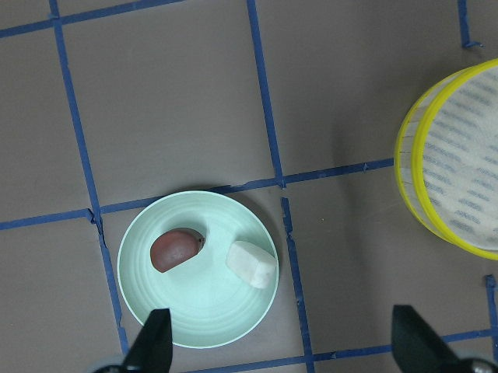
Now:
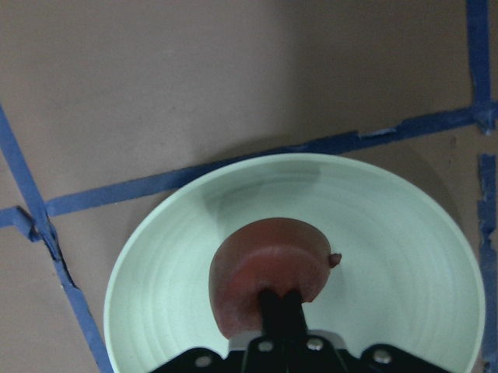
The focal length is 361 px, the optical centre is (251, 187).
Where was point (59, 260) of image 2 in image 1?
[101, 234]
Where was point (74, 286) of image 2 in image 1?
[105, 247]
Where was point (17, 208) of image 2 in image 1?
[88, 209]
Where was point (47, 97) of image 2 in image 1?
[108, 164]
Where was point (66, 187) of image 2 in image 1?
[110, 201]
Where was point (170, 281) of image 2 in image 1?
[149, 245]
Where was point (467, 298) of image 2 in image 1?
[273, 257]
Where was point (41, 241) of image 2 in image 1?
[95, 224]
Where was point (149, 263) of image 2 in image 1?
[140, 235]
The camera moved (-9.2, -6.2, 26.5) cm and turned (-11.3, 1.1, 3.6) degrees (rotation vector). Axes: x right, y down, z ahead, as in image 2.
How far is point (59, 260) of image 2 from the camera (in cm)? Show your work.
Match in image 1: (101, 234)
Lens distortion: small
Corrected for the turn = (101, 234) rotated by (11.3, -1.1, -3.6) degrees = (95, 172)
Shift in y = 172 - 260 = -88 px
Pixels from centre = 172 - 187 = -15 px
Depth = (focal length * move down - pixels from centre * move ahead) / shift = (361 * (-6.2) - (-15) * 26.5) / (-88) = (-2238.2 - (-397.5)) / (-88) = -1840.7 / (-88) = 20.9 cm
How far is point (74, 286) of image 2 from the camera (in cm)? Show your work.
Match in image 1: (105, 247)
Lens distortion: small
Corrected for the turn = (105, 247) rotated by (11.3, -1.1, -3.6) degrees = (101, 185)
Shift in y = 185 - 286 = -101 px
Pixels from centre = 185 - 187 = -2 px
Depth = (focal length * move down - pixels from centre * move ahead) / shift = (361 * (-6.2) - (-2) * 26.5) / (-101) = (-2238.2 - (-53)) / (-101) = -2185.2 / (-101) = 21.6 cm
